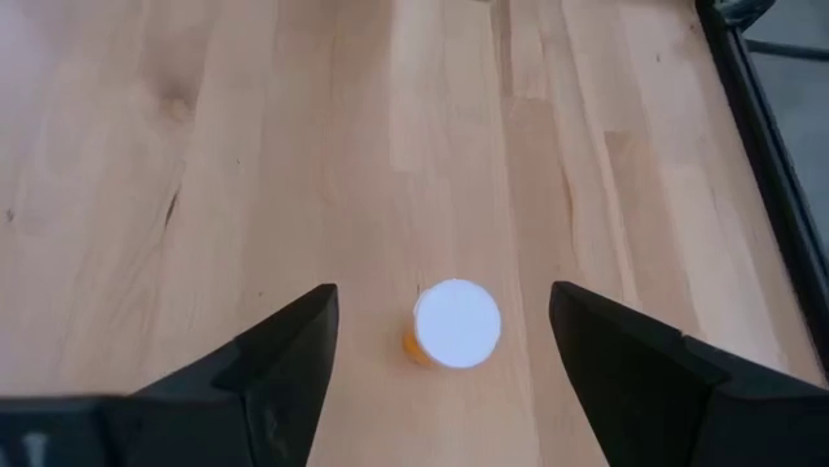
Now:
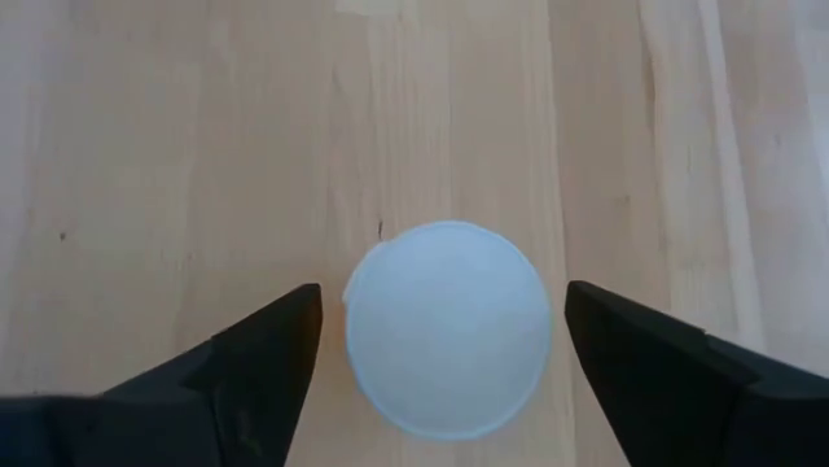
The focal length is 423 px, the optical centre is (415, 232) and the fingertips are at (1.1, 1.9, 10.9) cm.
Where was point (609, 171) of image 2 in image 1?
[546, 252]
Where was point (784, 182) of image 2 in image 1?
[658, 258]
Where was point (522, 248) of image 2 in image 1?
[494, 296]
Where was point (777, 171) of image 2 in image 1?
[653, 252]
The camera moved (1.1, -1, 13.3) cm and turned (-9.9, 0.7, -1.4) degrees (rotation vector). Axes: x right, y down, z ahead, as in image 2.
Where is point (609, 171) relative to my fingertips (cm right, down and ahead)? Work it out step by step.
In image 1: (546, 252)
Lens distortion: small
Without the rotation = (546, 252) rotated by (9.9, -0.7, 1.4) degrees = (542, 182)
Disparity in x = 542 − 609 = -67 px
Pixels from centre = 542 − 415 = 127 px
Depth = (focal length × move right − pixels from centre × move ahead) ÷ disparity = (423 × 1.1 − 127 × 13.3) ÷ (-67) = (465.3 − 1689.1) ÷ (-67) = -1223.8 ÷ (-67) = 18.3 cm
Right of the camera = (x − centre x) × depth ÷ focal length = (609 − 415) × 18.3 ÷ 423 = 8.4 cm
Down from the camera = (y − centre y) × depth ÷ focal length = (171 − 232) × 18.3 ÷ 423 = -2.6 cm
Offset = (right, down, depth) − fingertips = (8.4, -2.6, 18.3) − (1.1, 1.9, 10.9) = (7.3, -4.5, 7.4) cm
If I closed now, would that point be between the fingertips? no
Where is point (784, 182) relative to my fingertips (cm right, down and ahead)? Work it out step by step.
In image 1: (658, 258)
Lens distortion: small
Without the rotation = (658, 258) rotated by (9.9, -0.7, 1.4) degrees = (652, 191)
Disparity in x = 652 − 784 = -132 px
Pixels from centre = 652 − 415 = 237 px
Depth = (focal length × move right − pixels from centre × move ahead) ÷ disparity = (423 × 1.1 − 237 × 13.3) ÷ (-132) = (465.3 − 3152.1) ÷ (-132) = -2686.8 ÷ (-132) = 20.4 cm
Right of the camera ≈ 18.1 cm
Down from the camera ≈ -2.4 cm
Offset = (right, down, depth) − fingertips = (18.1, -2.4, 20.4) − (1.1, 1.9, 10.9) = (17.0, -4.3, 9.5) cm
If I closed now, would that point be between the fingertips? no
